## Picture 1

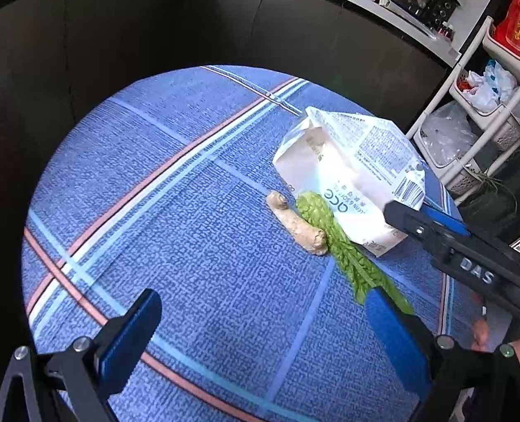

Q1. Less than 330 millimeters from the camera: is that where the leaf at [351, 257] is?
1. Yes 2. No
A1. 1.

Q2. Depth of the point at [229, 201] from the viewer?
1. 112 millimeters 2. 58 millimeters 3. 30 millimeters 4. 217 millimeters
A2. 4.

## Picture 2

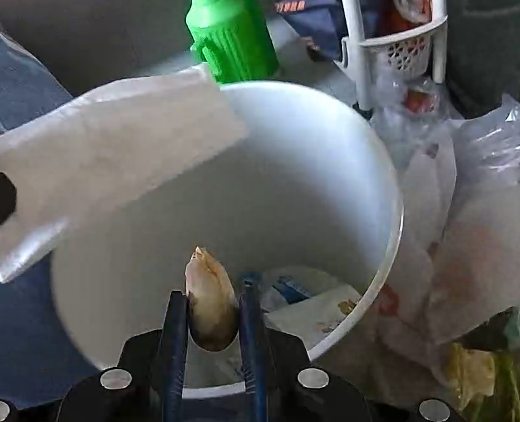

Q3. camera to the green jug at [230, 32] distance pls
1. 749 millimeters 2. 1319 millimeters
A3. 1.

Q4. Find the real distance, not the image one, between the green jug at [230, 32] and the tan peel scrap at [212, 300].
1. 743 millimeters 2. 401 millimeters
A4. 1.

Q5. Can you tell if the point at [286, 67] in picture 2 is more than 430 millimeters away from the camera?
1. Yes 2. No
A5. 1.

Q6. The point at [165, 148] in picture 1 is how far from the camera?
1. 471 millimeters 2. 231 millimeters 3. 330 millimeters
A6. 2.

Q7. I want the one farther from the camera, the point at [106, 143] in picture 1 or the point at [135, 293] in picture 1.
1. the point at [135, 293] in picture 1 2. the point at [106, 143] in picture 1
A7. 2.

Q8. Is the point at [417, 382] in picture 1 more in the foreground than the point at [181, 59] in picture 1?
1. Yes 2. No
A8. 1.

